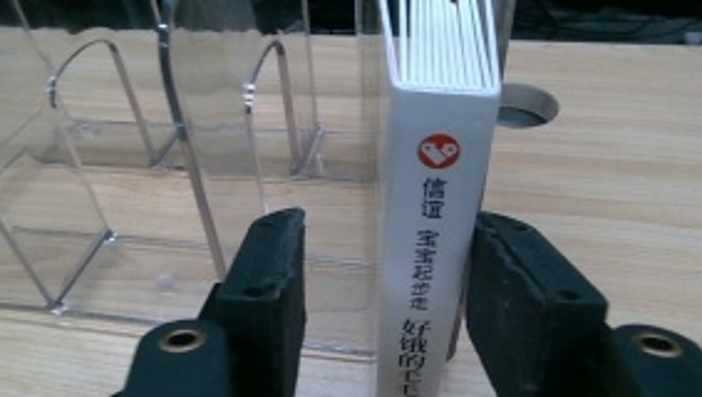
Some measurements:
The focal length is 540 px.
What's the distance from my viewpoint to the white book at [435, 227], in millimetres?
89 millimetres

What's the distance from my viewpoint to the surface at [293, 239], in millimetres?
93 millimetres

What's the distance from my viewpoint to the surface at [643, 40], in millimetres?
1734 millimetres

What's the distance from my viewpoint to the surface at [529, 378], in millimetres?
76 millimetres

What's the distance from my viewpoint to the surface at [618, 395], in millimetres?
65 millimetres

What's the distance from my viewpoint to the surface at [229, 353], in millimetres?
70 millimetres

